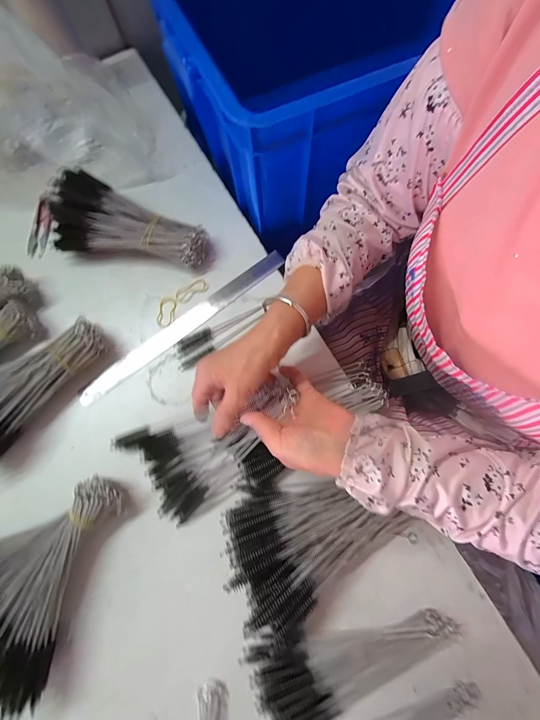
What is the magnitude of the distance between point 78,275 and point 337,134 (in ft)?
1.28

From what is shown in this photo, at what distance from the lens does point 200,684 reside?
0.31m

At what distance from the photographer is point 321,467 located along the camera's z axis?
25.3cm

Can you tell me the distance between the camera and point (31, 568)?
306 mm

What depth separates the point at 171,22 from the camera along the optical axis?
369 mm

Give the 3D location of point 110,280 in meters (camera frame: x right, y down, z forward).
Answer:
(-0.230, -0.115, 0.436)

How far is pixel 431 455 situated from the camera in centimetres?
23.9

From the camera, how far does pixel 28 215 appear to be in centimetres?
46.8

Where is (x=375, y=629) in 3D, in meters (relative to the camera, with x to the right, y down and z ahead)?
(0.112, 0.286, 0.320)

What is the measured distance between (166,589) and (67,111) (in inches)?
24.58

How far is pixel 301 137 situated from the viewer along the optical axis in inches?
12.78

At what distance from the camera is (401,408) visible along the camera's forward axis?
43.0 centimetres

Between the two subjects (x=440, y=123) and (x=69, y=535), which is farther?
(x=69, y=535)

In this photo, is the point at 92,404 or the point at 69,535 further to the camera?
the point at 92,404

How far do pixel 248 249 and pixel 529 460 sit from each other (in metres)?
0.40

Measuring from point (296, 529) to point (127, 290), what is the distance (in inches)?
14.97

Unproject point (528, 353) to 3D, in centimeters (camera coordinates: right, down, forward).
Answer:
(16.7, -0.4, 19.4)

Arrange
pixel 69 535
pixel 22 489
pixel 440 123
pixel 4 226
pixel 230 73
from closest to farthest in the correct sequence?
pixel 440 123, pixel 69 535, pixel 22 489, pixel 4 226, pixel 230 73

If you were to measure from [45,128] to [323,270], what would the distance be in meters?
0.45

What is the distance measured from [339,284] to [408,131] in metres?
0.13

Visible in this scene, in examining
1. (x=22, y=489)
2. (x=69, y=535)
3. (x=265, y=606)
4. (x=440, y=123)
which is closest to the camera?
(x=440, y=123)

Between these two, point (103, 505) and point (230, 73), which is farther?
point (230, 73)

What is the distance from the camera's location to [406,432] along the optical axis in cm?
26.0
